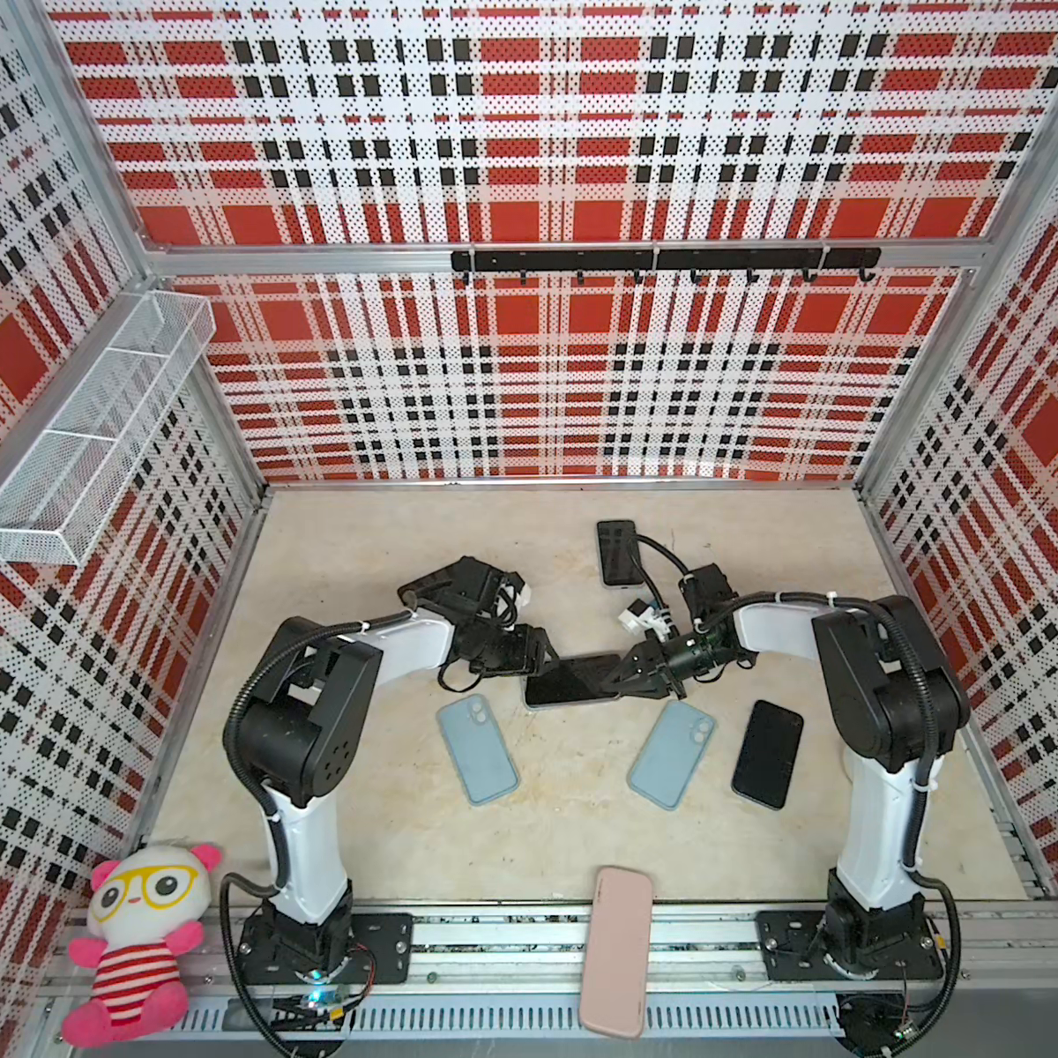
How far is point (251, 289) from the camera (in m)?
0.963
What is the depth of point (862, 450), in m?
1.213
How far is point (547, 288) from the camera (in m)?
0.977
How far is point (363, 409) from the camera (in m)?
1.158
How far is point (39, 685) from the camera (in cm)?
73.3
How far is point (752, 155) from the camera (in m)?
0.830
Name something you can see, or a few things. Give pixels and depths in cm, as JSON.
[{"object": "black phone", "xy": [767, 755], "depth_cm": 89.8}, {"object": "white wire basket", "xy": [53, 509], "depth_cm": 69.4}, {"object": "pink plush toy", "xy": [146, 905], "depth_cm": 71.9}, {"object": "black hook rail", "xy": [577, 261], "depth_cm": 88.3}, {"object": "pink phone case", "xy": [617, 954], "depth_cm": 72.9}]
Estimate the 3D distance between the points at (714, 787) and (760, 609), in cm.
30.0
